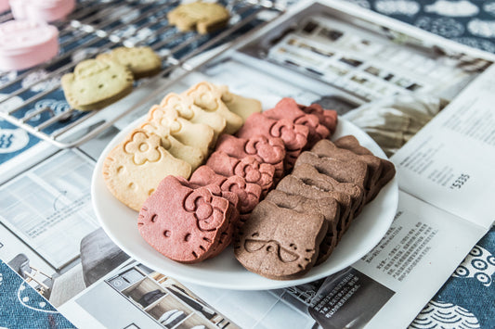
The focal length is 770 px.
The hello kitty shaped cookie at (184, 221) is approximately 5.6 cm in width.
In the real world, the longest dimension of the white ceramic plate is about 18.3 cm.
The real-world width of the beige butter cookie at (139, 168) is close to 4.9 cm.
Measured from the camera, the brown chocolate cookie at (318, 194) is 50.4 cm away.
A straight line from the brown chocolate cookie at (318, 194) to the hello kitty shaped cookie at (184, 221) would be 8.9 cm long.
